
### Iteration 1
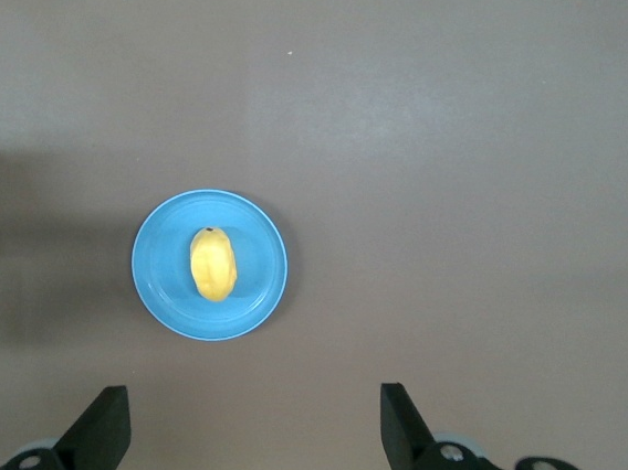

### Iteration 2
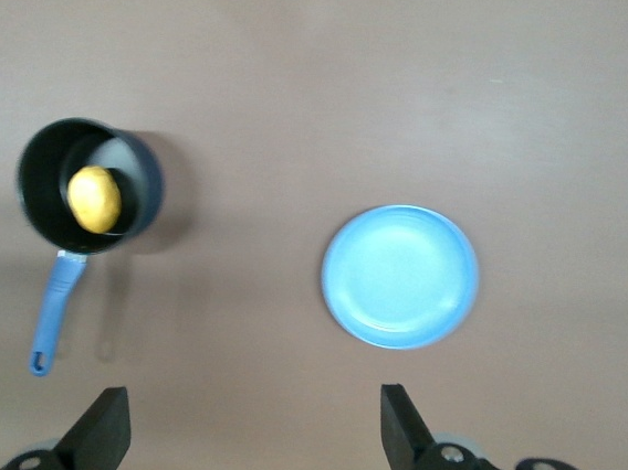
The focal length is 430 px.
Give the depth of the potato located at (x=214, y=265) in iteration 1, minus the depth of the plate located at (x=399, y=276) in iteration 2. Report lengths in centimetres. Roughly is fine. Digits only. -9
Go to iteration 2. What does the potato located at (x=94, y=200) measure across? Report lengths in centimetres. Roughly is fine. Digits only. 7
